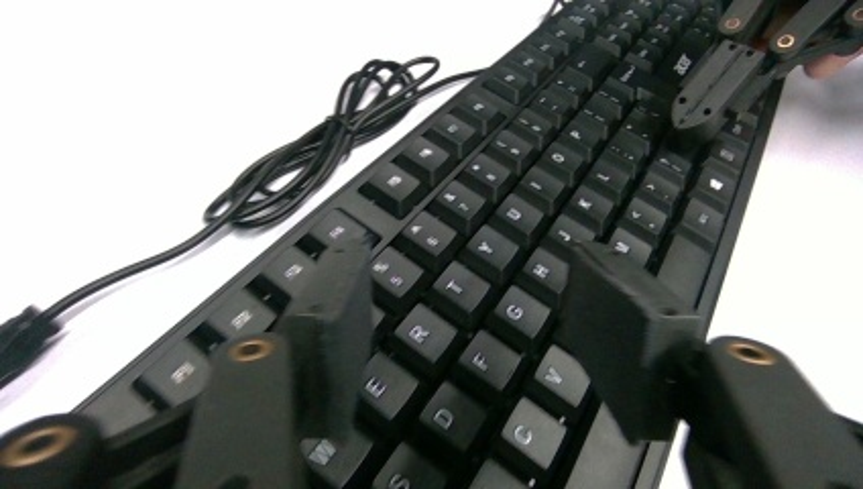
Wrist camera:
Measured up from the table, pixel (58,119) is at 0.0 centimeters.
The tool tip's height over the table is 4.1 centimeters.
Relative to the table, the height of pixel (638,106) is 1.9 centimeters.
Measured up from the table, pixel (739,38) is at 5.3 centimeters.
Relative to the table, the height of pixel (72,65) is 0.0 centimeters.
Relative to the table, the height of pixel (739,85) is 4.6 centimeters.
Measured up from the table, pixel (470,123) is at 1.9 centimeters.
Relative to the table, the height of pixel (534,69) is 2.2 centimeters.
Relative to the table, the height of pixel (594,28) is 1.8 centimeters.
